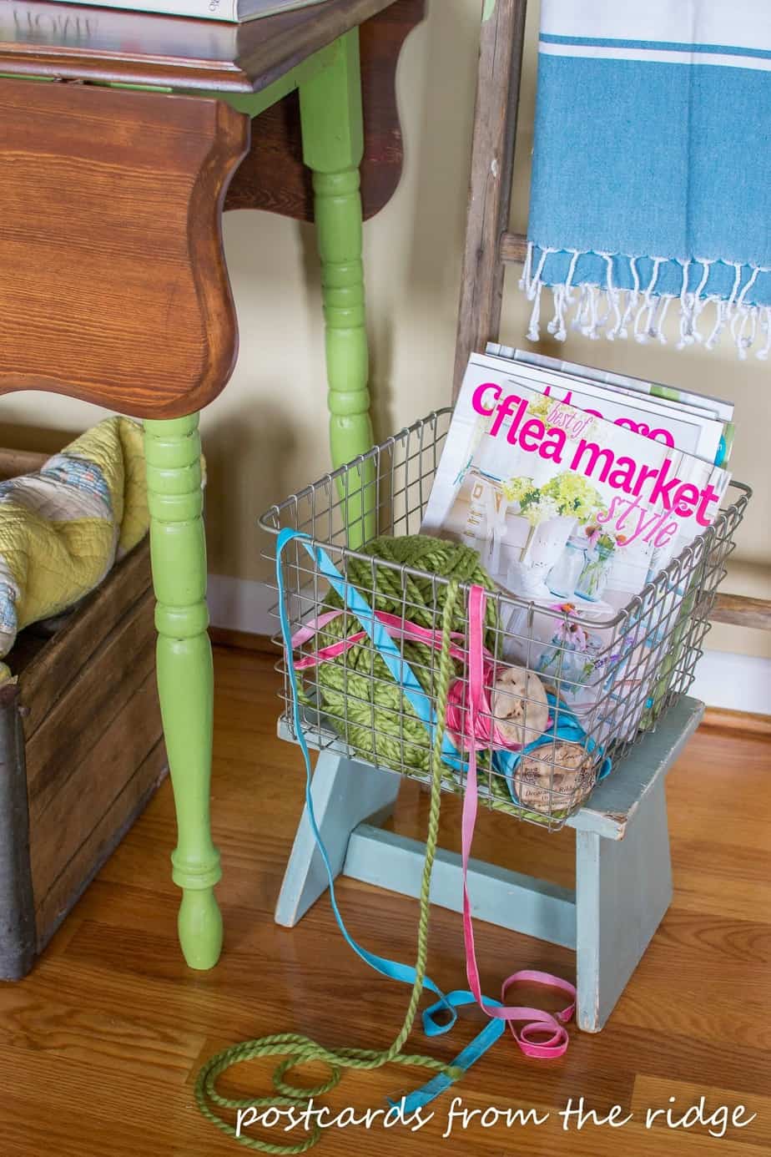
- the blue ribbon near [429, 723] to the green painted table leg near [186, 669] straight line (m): 0.2
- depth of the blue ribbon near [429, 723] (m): 1.5
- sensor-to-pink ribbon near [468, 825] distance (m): 1.5
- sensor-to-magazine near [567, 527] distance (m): 1.6
